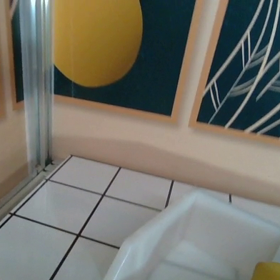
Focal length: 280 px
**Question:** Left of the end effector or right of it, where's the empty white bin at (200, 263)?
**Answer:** right

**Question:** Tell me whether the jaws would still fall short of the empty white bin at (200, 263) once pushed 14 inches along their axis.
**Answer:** no

